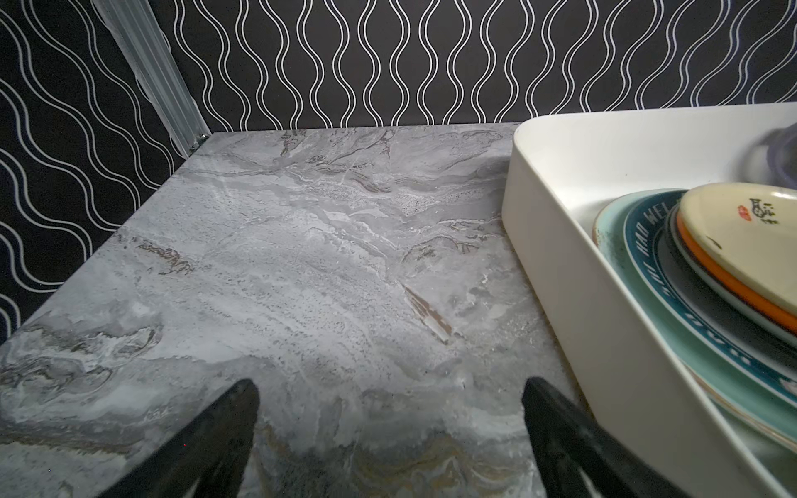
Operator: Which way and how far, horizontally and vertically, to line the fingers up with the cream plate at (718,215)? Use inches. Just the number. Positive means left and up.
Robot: (-8.3, +0.7)
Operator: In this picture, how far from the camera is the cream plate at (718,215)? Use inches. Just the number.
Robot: 7.1
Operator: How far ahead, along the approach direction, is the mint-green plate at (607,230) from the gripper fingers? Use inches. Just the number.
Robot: 4.9
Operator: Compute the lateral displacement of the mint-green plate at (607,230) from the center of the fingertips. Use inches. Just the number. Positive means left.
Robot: -6.4
